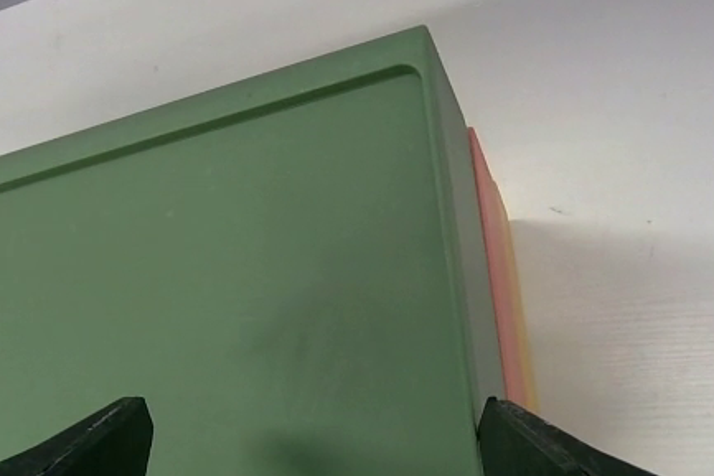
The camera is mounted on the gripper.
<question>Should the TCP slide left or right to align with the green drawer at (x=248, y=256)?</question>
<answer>Left.</answer>
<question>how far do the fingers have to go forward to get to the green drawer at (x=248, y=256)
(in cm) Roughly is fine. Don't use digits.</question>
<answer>Five centimetres.</answer>
